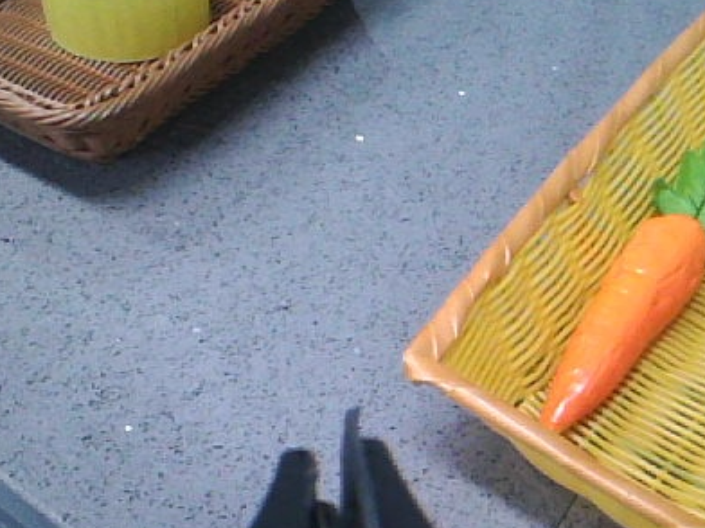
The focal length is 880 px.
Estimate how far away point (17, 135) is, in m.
0.545
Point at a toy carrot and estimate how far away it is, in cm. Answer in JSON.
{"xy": [651, 282], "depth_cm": 40.7}
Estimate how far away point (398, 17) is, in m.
0.647
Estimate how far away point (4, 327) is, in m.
0.437
